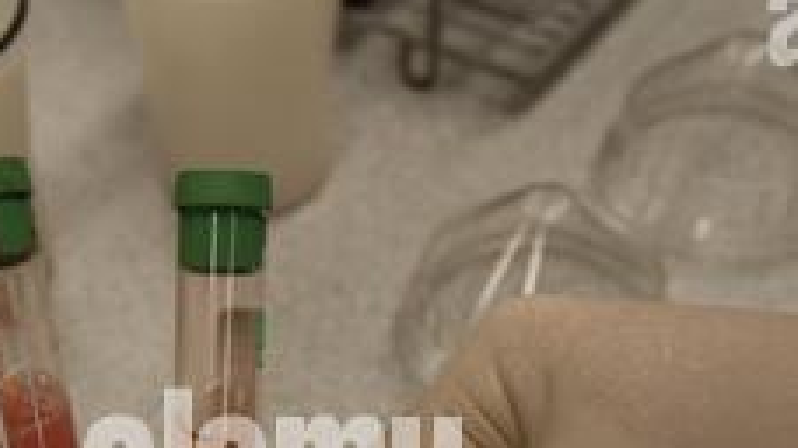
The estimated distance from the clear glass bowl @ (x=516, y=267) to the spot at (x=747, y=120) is 3.9 in.
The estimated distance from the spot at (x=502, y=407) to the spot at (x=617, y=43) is 8.4 in.
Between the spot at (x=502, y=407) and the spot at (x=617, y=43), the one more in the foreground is the spot at (x=502, y=407).
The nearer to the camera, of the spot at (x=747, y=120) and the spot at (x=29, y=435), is the spot at (x=29, y=435).
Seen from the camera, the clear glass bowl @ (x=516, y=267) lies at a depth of 21.5 in.
